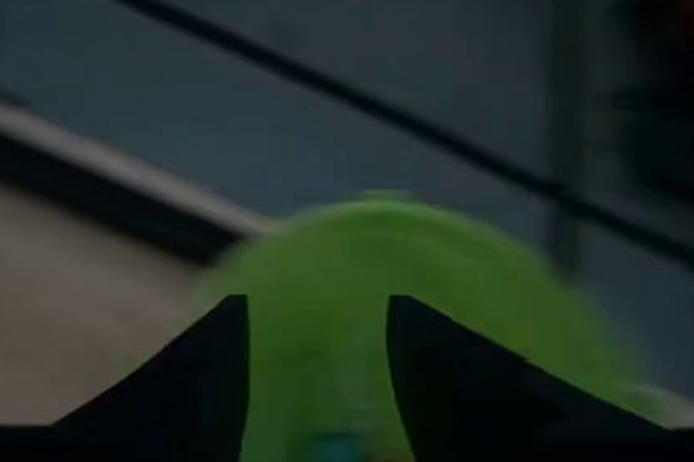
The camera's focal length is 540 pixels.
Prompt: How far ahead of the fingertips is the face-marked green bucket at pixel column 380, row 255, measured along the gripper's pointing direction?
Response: Approximately 7.1 cm.

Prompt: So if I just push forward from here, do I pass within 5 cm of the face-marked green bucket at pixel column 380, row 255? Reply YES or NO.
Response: YES

